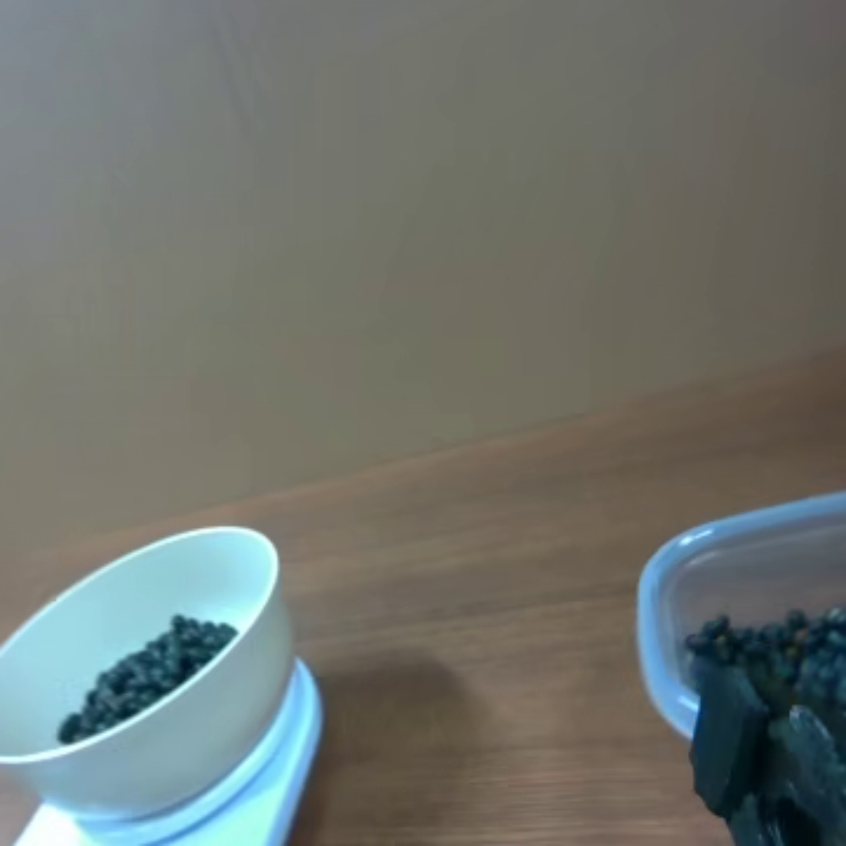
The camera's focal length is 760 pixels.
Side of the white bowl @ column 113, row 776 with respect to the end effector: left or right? Left
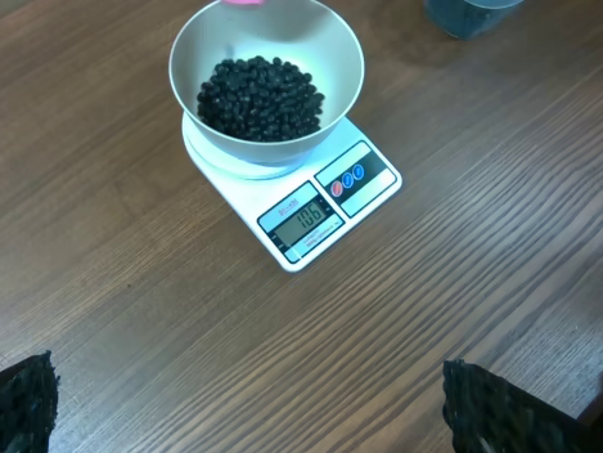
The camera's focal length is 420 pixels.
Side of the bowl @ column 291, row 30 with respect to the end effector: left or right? Right
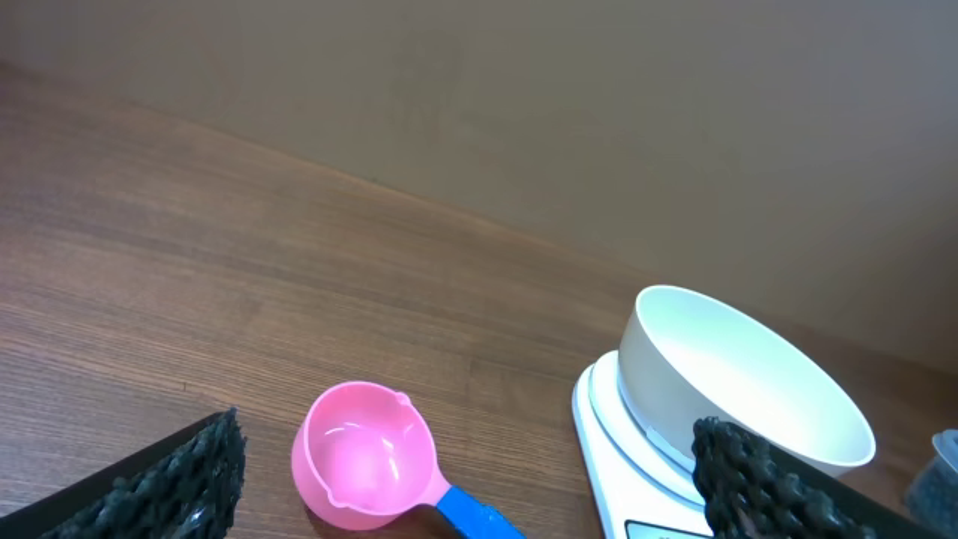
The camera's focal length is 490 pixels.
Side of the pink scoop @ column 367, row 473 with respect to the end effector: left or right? Left
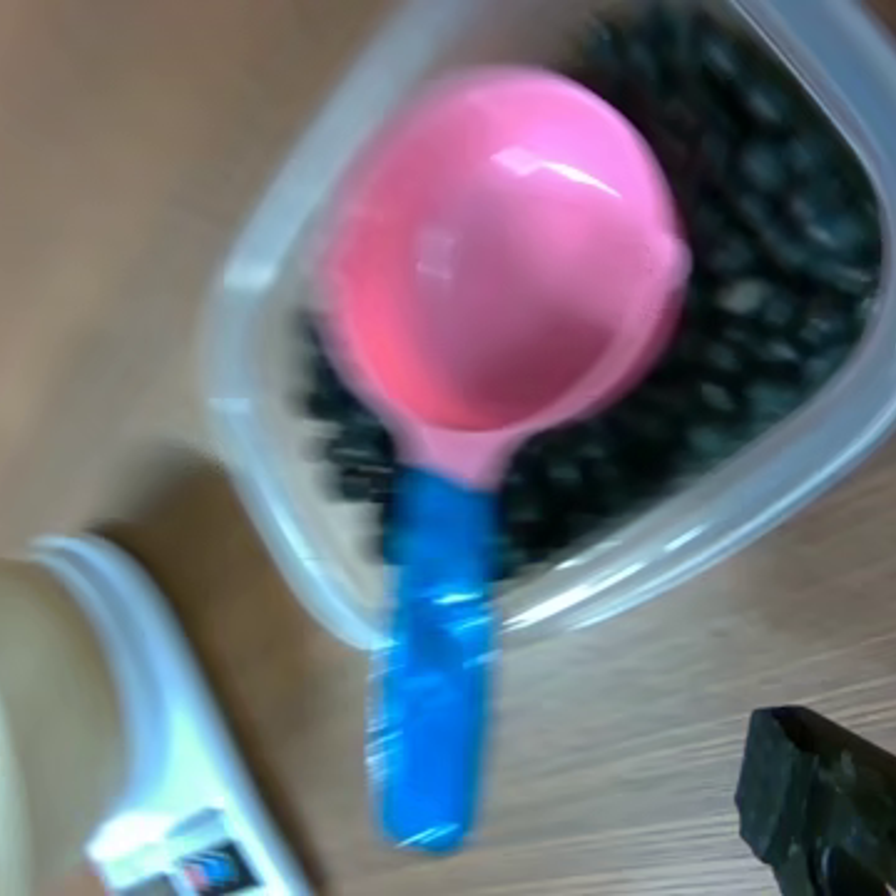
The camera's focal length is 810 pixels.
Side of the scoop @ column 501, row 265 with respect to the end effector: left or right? Right
